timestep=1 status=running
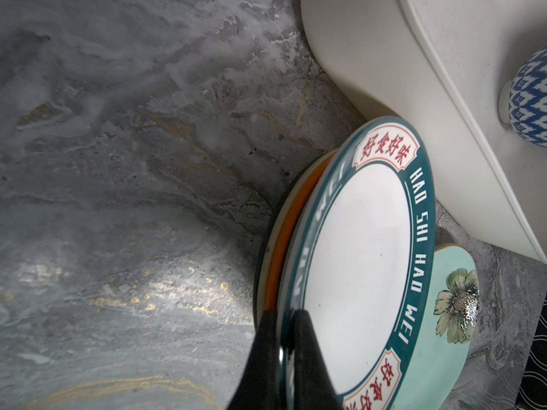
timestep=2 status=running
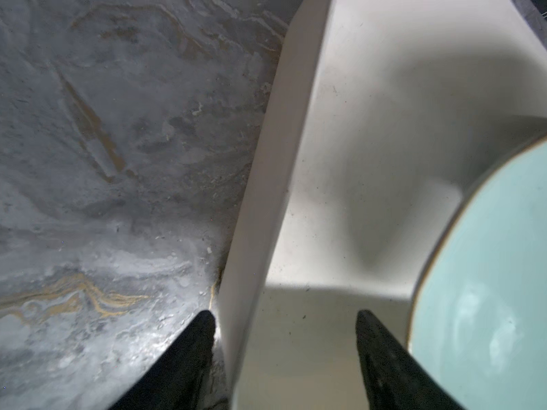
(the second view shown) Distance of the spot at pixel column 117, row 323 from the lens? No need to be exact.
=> 14 cm
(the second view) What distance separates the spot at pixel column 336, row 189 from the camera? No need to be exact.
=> 18 cm
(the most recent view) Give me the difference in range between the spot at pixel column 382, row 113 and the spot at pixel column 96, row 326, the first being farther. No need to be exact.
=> 5 cm
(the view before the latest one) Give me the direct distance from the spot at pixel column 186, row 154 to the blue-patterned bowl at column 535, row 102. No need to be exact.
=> 34 cm
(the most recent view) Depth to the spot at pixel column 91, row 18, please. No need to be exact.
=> 12 cm
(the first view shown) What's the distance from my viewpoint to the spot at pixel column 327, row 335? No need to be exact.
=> 15 cm
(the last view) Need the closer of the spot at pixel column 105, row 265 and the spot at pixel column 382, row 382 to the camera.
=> the spot at pixel column 382, row 382
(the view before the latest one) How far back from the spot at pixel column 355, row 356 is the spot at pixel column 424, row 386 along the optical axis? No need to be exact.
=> 12 cm
